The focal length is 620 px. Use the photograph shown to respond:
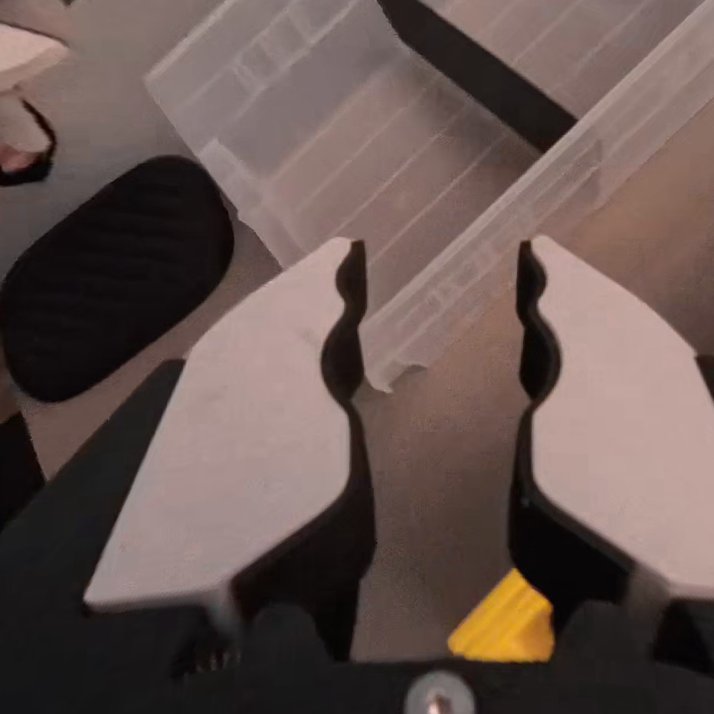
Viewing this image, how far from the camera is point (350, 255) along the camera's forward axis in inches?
4.74

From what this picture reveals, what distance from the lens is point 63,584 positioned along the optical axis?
0.237ft

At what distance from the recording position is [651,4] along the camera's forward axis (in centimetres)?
32.2

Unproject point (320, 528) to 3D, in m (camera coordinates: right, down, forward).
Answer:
(-0.003, 0.019, 0.074)

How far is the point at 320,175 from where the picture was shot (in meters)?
0.402

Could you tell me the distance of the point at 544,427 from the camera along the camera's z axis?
8.1cm

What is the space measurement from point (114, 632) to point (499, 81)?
0.296 meters

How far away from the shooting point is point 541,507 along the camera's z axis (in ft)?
0.235

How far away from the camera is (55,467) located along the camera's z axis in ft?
1.460

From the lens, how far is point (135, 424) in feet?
0.295

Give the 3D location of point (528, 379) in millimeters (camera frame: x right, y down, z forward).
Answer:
(31, 4, 108)

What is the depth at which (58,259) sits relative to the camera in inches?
18.27

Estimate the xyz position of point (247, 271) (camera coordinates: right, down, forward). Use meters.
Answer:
(-0.067, -0.058, 0.411)
